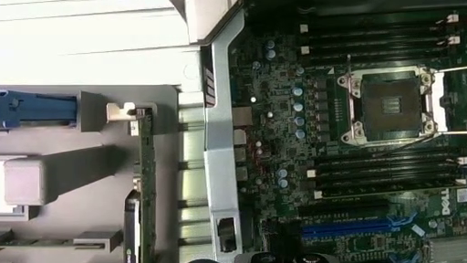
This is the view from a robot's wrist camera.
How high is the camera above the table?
14.5 inches

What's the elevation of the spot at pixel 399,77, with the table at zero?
0.6 inches

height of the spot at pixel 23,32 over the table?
0.0 inches

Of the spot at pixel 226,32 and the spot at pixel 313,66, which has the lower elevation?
the spot at pixel 313,66

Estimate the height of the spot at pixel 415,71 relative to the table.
0.6 inches

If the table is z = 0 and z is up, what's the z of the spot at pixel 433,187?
1.0 inches

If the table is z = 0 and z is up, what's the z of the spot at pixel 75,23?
0.0 inches

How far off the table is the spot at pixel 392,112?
0.7 inches

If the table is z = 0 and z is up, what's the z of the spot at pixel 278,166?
0.7 inches

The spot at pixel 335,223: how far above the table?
0.7 inches

